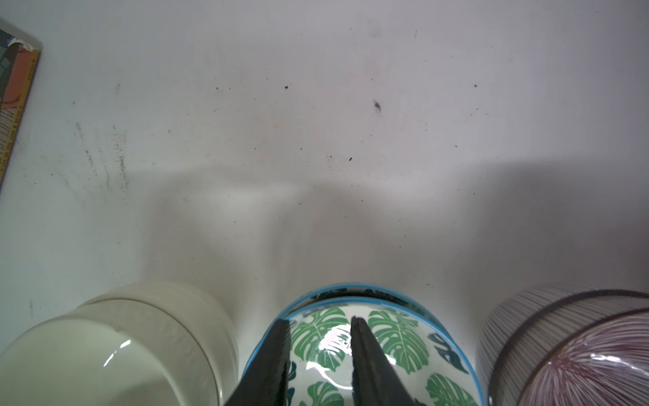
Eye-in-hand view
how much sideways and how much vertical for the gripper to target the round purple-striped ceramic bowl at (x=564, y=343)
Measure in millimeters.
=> right by 103 mm, down by 6 mm
